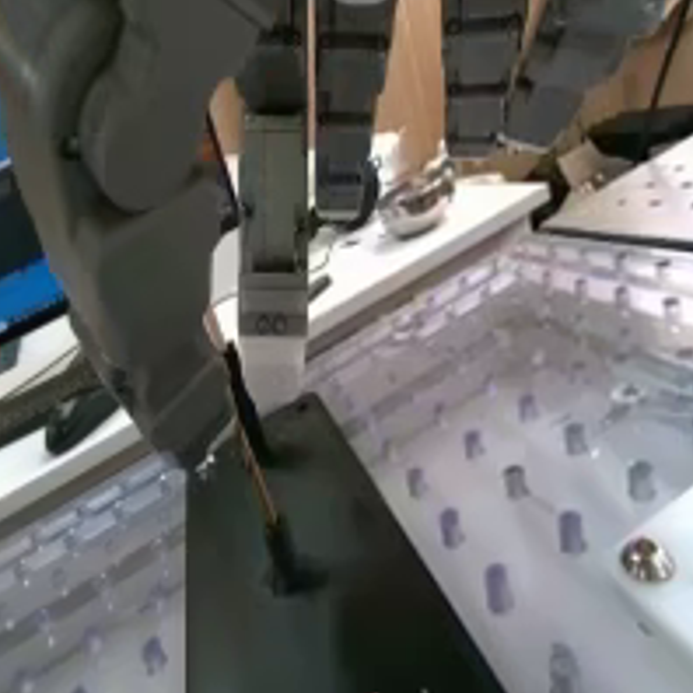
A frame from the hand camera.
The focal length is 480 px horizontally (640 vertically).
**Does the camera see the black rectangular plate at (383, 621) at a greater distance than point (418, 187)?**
no

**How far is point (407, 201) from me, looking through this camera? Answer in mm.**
698 millimeters

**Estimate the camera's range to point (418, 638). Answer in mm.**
116 millimeters

